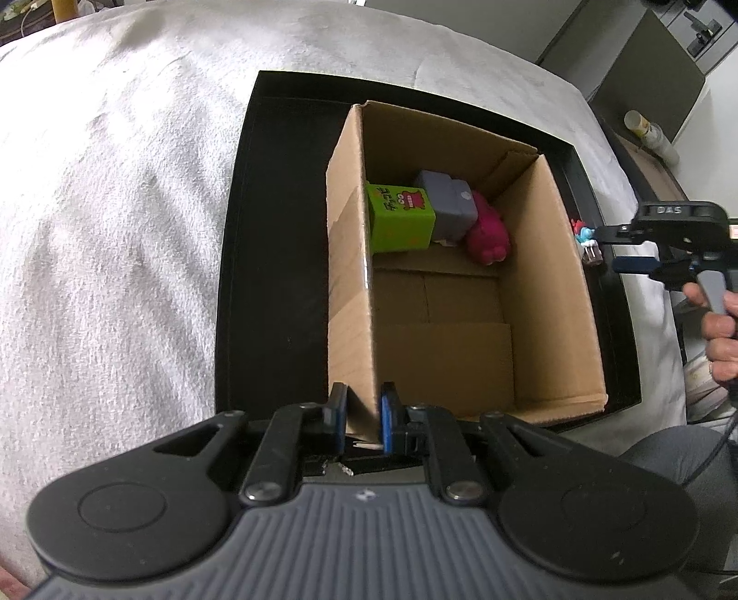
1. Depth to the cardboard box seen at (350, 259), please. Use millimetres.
157
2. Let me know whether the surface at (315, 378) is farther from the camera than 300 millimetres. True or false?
False.
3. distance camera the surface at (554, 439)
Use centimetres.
6.7
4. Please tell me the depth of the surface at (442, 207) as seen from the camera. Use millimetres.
205
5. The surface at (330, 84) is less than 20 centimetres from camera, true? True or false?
False.
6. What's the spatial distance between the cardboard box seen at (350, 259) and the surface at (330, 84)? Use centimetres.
22.5
